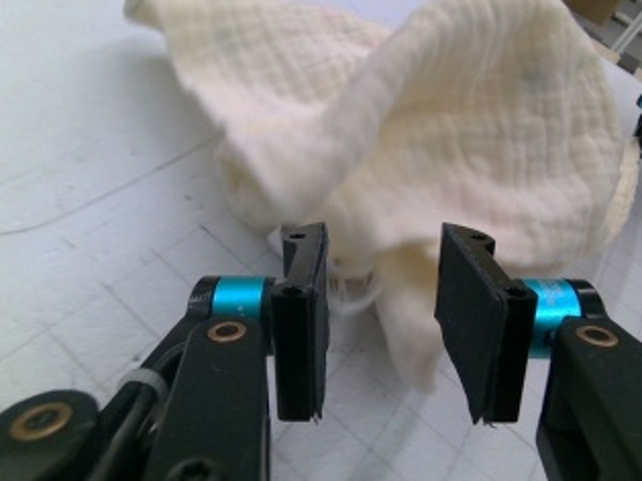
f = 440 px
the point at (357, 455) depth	133 mm
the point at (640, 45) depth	2240 mm
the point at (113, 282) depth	146 mm
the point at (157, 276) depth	151 mm
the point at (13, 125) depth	173 mm
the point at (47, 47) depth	204 mm
